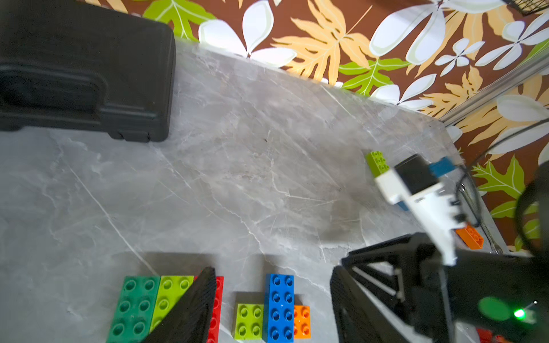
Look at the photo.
### For this image, determine the depth of pixel <347, 99>. Use meters. Reply in plain English.
Estimated at 0.521 meters.

### What depth would a depth sensor at the camera report for pixel <286, 330>, in meters? Reply in plain English.
About 0.214 meters from the camera.

### Who is nearer to the camera, pixel <189, 12> or pixel <248, 308>? Reply in plain English.
Going with pixel <248, 308>.

### Let me know the depth of pixel <483, 142>. Use meters. Reply in plain English.
Looks like 0.612 meters.

### Estimate, in the real 3D scene, the distance from pixel <347, 99> to pixel <122, 17>. Use meters. Reply in plain English.
About 0.488 meters apart.

### Pick the nearer of pixel <122, 17> and pixel <402, 188>. Reply in plain English.
It's pixel <402, 188>.

